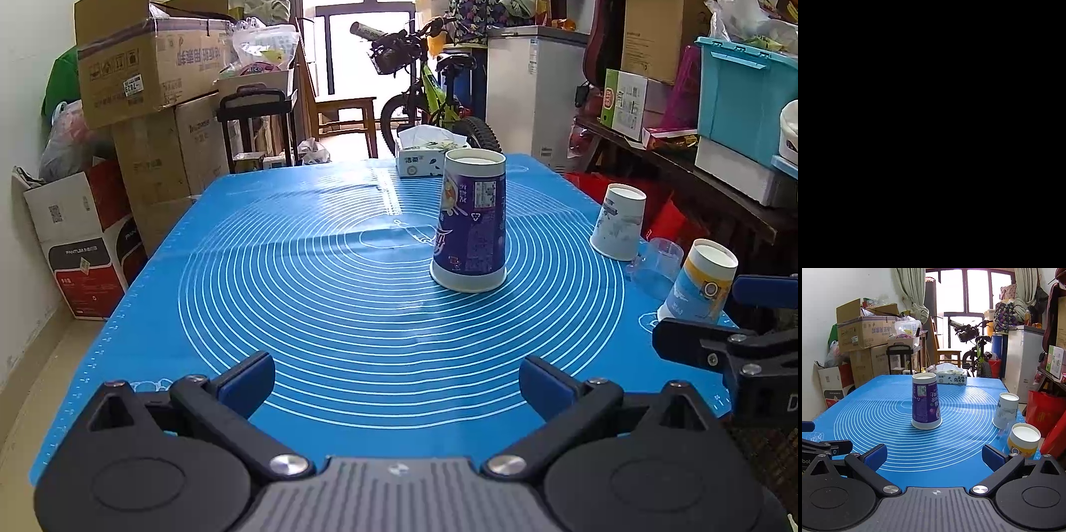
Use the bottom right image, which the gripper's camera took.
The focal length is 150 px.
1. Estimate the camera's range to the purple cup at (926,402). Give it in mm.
346 millimeters
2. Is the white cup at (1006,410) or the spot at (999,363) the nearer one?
The white cup at (1006,410)
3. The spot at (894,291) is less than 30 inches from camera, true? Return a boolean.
False
